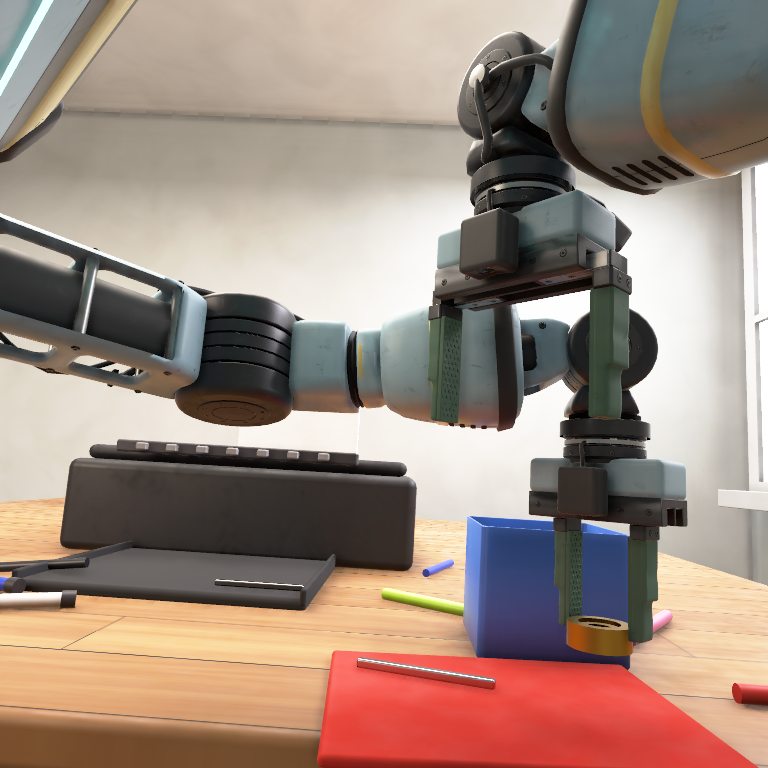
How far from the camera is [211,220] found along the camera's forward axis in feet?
9.779

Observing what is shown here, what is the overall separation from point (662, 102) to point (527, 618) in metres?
0.480

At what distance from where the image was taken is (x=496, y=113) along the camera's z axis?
1.287 ft

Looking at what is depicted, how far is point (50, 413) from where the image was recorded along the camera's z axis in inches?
112.86

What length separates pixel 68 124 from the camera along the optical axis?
3079 mm

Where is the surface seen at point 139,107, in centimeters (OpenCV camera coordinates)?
(-121.2, -137.1, 302.5)

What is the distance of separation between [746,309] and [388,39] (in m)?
1.882

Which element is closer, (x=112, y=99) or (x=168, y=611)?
(x=168, y=611)

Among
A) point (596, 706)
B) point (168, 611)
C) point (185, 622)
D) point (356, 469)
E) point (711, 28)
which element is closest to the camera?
point (711, 28)

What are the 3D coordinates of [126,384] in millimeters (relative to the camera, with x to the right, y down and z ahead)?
(-198, 0, 469)

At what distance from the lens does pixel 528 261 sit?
37.3cm

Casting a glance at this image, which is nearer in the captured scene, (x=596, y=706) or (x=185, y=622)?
(x=596, y=706)

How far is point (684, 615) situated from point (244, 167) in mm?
2793

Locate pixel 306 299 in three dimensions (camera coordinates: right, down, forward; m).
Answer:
(-0.369, -0.403, 2.908)

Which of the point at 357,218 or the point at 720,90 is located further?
the point at 357,218

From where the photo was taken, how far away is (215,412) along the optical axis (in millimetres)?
503

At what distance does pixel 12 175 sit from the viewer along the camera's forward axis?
3048 millimetres

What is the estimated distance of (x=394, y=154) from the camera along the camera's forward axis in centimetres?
300.0

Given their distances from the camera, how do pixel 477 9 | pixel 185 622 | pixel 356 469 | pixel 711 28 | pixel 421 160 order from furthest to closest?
pixel 421 160
pixel 477 9
pixel 356 469
pixel 185 622
pixel 711 28

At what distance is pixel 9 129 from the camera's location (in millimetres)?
262

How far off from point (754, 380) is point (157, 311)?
8.851 ft

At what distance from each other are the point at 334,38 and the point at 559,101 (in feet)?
8.162

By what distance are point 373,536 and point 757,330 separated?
220.5 centimetres
